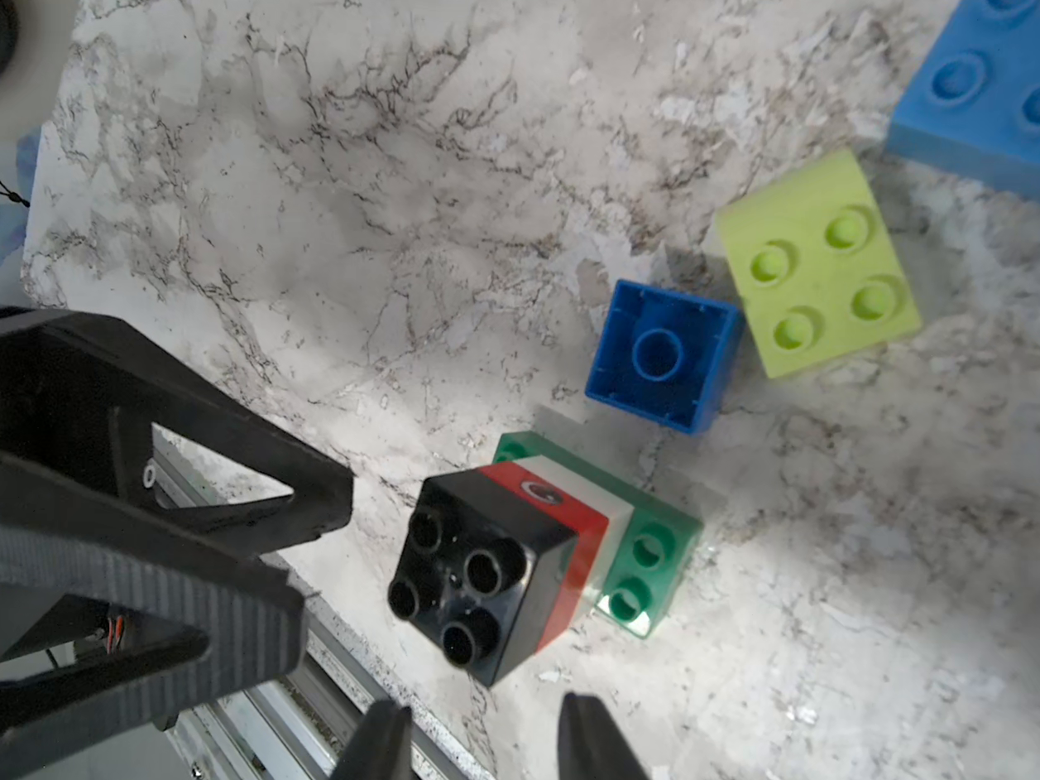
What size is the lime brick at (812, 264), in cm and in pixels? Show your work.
True size ≈ 4.3 cm
Opposite edges: (781, 179), (846, 353)
Size in the image = √((846 − 781)² + (353 − 179)²) = 186 px
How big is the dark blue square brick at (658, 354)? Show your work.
True size ≈ 3.4 cm
Opposite edges: (601, 338), (728, 375)
Size in the image = √((728 − 601)² + (375 − 338)²) = 132 px
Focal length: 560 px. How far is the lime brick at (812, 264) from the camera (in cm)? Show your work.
Depth = focal length × true size ÷ size in the image = 560 × 4.3 ÷ 186 = 12.9 cm
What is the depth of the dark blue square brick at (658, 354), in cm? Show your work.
Depth = focal length × true size ÷ size in the image = 560 × 3.4 ÷ 132 = 14.4 cm
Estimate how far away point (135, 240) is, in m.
0.353
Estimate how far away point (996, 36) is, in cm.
11.2
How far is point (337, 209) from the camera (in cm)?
24.9
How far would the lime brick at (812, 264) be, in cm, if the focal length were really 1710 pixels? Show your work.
Depth = focal length × true size ÷ size in the image = 1710 × 4.3 ÷ 186 = 39.5 cm
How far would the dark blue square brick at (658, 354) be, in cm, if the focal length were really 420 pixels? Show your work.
Depth = focal length × true size ÷ size in the image = 420 × 3.4 ÷ 132 = 10.8 cm
